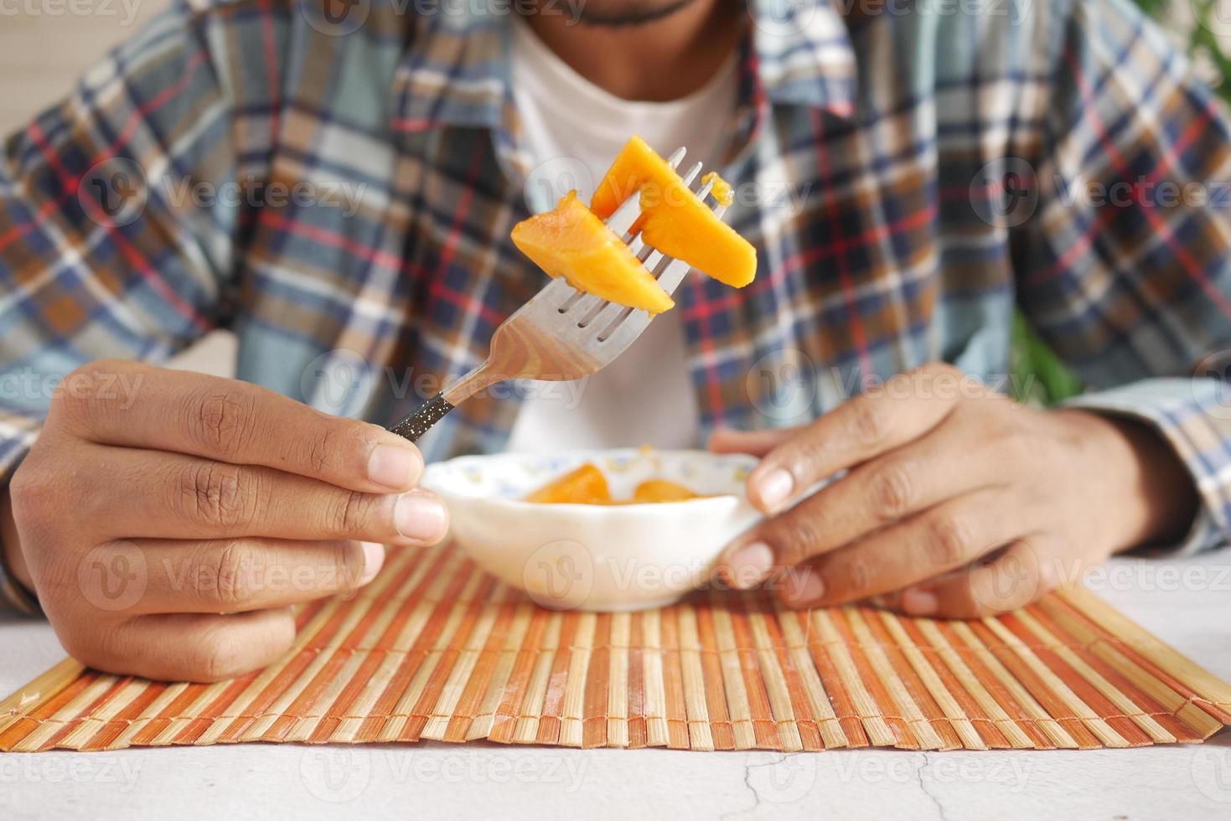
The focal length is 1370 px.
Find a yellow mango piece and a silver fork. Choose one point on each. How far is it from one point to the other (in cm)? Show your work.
Yellow mango piece: at (588, 256), depth ~ 42.8 cm
Silver fork: at (564, 325), depth ~ 44.7 cm
Difference in the image plane ~ 2.2 cm
Depth difference = 44.7 - 42.8 = 1.9 cm
Total distance = sqrt(difference in the image plane**2 + depth difference**2) = sqrt(2.2**2 + 1.9**2) = 2.9 cm
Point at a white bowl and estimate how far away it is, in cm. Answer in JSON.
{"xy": [596, 532], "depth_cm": 49.1}
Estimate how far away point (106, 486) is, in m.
0.45
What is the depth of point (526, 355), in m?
0.45
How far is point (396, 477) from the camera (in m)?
0.43
